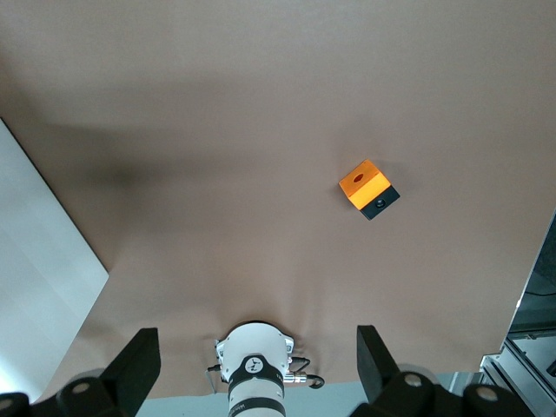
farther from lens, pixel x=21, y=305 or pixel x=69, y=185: Pixel x=69, y=185.
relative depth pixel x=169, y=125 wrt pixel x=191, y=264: -133 mm.
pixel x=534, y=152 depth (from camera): 651 mm.
